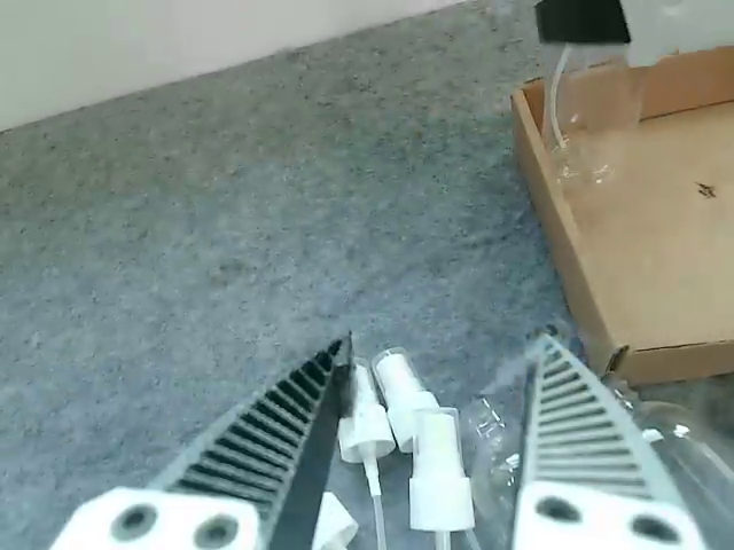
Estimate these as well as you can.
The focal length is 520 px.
What distance separates point (242, 187) from the camera? Tell me briefly.
Answer:
Estimated at 328mm.
What distance separates the box near (654, 253) from the camera? Tell me briefly.
Answer:
Estimated at 247mm.
What distance separates point (466, 38) from the camera? Tell me briefly.
Answer:
Estimated at 364mm.
